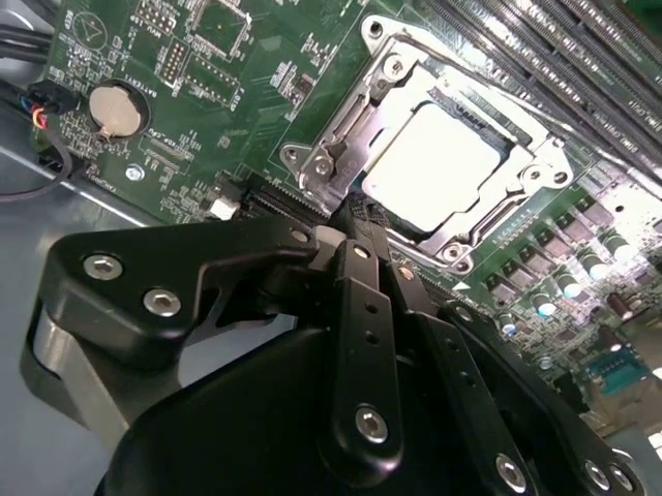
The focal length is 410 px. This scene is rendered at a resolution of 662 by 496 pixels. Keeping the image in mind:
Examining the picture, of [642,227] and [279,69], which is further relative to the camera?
[642,227]

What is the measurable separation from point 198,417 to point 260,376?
1.4 centimetres

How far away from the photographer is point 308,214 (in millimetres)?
181

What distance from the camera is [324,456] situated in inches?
2.39

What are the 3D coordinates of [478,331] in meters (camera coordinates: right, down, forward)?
(0.041, 0.023, 0.112)

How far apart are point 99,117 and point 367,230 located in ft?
0.373

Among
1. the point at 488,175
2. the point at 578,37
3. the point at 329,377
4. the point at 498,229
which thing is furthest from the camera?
the point at 498,229

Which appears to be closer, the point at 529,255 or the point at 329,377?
the point at 329,377

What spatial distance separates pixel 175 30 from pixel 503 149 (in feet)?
0.422

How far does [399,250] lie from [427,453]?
0.408 ft

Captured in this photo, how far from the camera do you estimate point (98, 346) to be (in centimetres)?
6.8

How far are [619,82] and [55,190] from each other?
22.1 centimetres

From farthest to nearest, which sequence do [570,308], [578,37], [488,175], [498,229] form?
1. [570,308]
2. [498,229]
3. [488,175]
4. [578,37]

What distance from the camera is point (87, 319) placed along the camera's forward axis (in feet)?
0.217

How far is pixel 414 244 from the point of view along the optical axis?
0.597 feet

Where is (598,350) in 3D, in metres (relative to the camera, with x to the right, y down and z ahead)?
(0.144, 0.056, 0.217)

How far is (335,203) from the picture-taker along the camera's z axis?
175 millimetres

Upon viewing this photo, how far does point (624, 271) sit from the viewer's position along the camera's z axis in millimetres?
188

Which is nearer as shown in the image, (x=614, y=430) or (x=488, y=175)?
(x=488, y=175)

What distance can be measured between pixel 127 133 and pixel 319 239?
0.314 feet

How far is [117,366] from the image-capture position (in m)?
0.068

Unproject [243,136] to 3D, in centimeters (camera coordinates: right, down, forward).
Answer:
(-3.4, -4.4, 16.5)

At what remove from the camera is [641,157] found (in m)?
0.157
